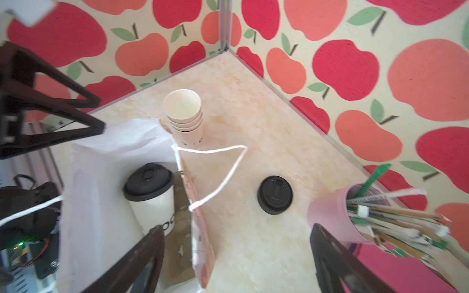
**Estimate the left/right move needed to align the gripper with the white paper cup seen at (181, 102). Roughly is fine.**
left 6 inches

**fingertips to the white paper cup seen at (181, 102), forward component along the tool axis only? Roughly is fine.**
14 inches

